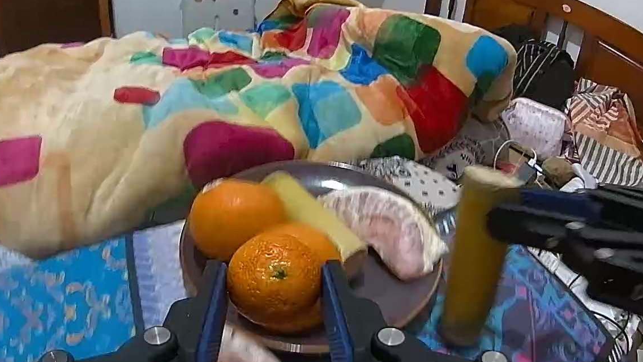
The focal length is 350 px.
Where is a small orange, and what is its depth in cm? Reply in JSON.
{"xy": [273, 273], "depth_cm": 11.1}
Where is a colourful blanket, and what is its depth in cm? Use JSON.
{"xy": [55, 148], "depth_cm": 42.2}
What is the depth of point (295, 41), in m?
0.99
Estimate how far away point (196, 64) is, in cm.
83.3
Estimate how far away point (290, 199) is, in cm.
26.4
